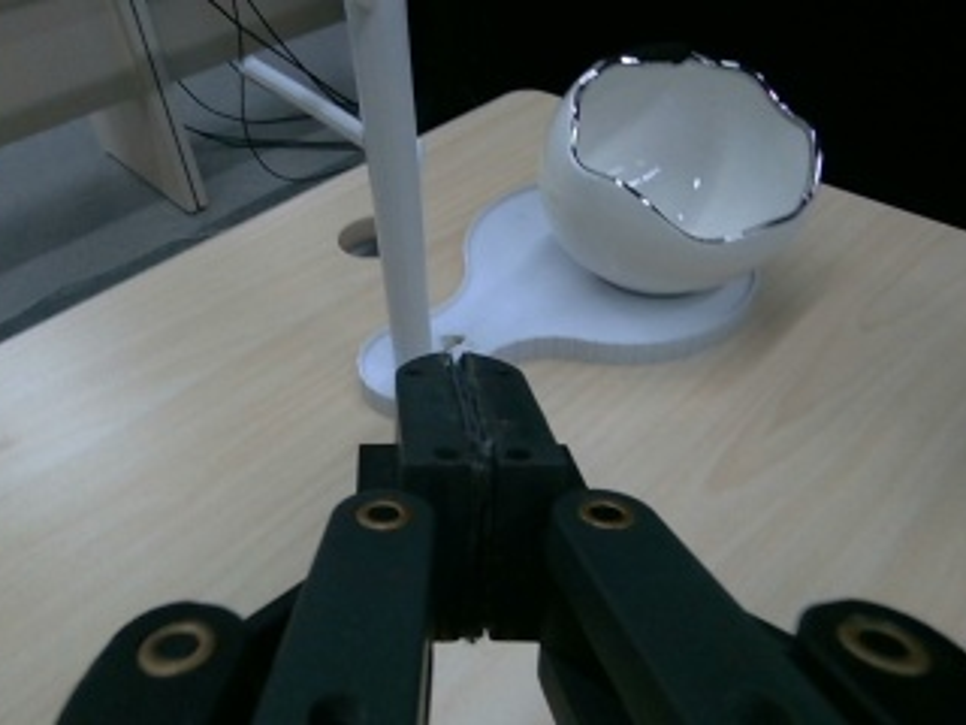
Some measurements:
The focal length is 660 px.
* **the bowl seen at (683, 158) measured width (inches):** 5
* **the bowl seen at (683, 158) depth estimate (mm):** 374
